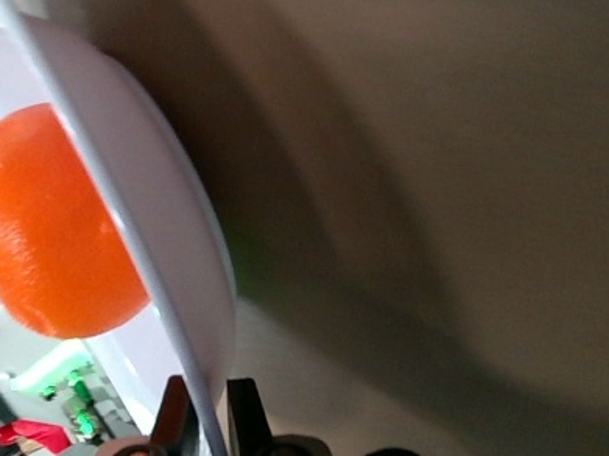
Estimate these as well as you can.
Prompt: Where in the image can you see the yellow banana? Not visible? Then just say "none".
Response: none

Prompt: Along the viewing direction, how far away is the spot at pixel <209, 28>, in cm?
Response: I'd say 12.9 centimeters.

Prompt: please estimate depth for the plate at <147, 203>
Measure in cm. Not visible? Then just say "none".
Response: Somewhere near 11.9 centimeters.

